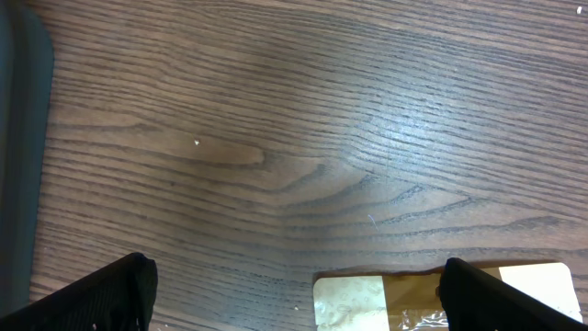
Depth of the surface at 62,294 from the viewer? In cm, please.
6.5cm

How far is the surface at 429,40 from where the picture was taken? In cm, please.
17.8cm

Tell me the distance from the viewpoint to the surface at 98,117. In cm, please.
19.8cm

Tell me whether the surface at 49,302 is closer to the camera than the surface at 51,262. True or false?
True

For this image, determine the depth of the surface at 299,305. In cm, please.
19.9cm

